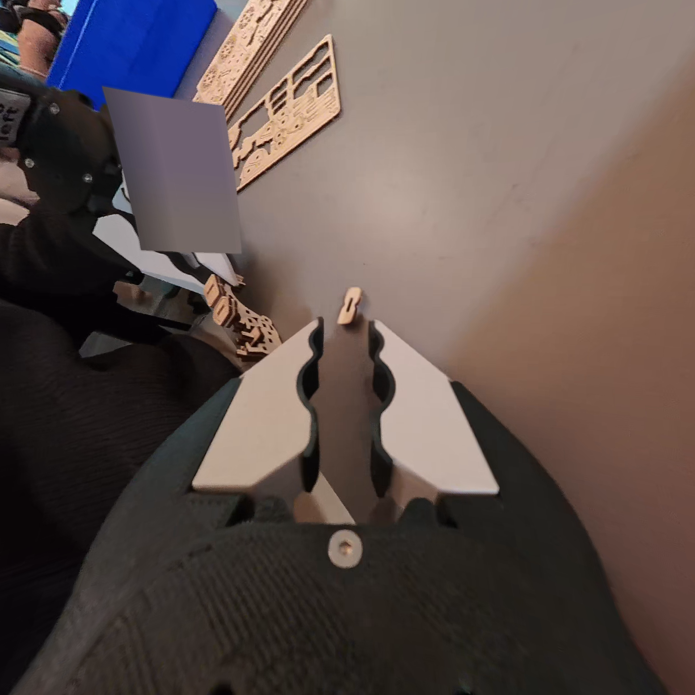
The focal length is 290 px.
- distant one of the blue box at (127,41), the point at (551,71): The blue box at (127,41).
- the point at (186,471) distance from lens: 6.6 cm.
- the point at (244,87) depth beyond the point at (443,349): 16.2 cm.
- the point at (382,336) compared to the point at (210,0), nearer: The point at (382,336).
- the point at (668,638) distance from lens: 9.2 cm.
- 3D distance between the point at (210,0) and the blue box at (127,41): 12.5 cm.
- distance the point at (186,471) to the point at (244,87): 39.7 cm.
